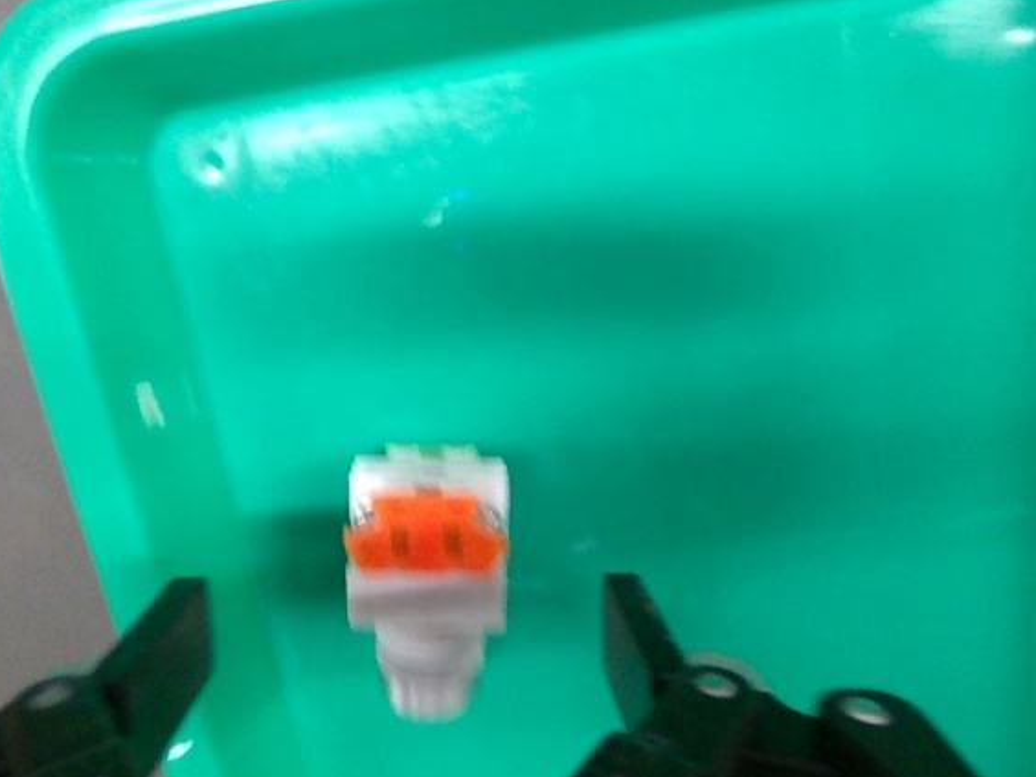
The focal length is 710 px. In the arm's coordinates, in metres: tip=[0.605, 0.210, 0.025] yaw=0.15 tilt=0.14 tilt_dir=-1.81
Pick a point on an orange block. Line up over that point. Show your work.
Orange block: at (428, 563)
Where the gripper would land: (409, 625)
Offset right in the image ≈ 0.006 m
Offset up in the image ≈ 0.016 m
Image right, in the arm's axes = (cos(yaw), sin(yaw)) = (cos(0.15), sin(0.15)) = (0.989, 0.149)
Image up, in the arm's axes = (-sin(yaw), cos(yaw)) = (-0.149, 0.989)
Move = offset right × image right + offset up × image up = 0.006 × (0.989, 0.149) + 0.016 × (-0.149, 0.989) = (0.004, 0.017) m
New position = tip + move = (0.605, 0.210) + (0.004, 0.017) = (0.609, 0.227) m
Distance to move = √(0.004² + 0.017²) = 0.017 m
Lined up before the move (within 0.02 m)? 0.017 < 0.02, so yes
